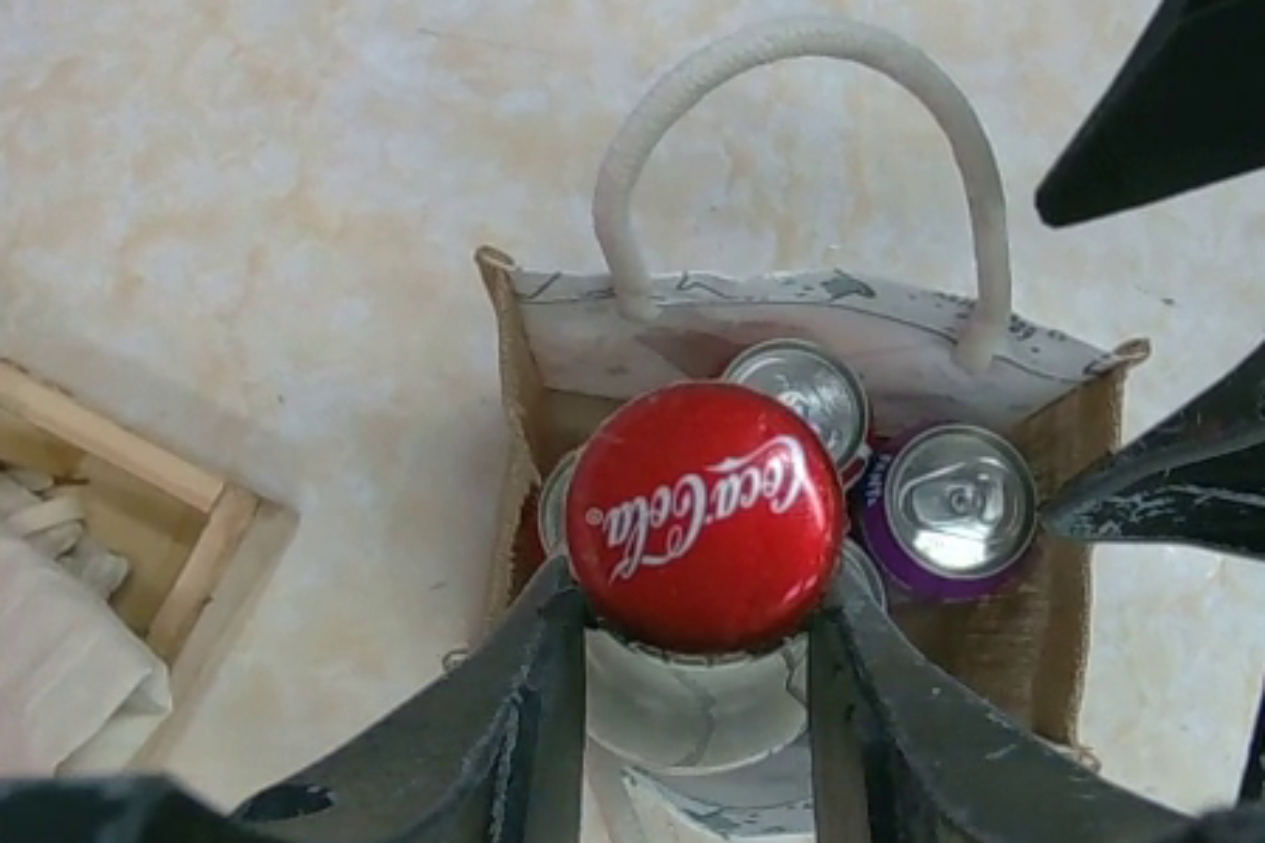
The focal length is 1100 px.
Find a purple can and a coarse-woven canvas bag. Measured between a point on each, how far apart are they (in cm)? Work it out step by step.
Purple can: pixel (945, 520), depth ≈ 38.1 cm
Coarse-woven canvas bag: pixel (587, 339), depth ≈ 41.6 cm
Offset in the image plane ≈ 14.3 cm
Depth offset = 41.6 - 38.1 = 3.5 cm
Straight-line distance = sqrt(offset in the image plane^2 + depth offset^2) = sqrt(14.3^2 + 3.5^2) = 14.7 cm
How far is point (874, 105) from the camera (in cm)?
53.8
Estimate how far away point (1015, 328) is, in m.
0.353
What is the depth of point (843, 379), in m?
0.387
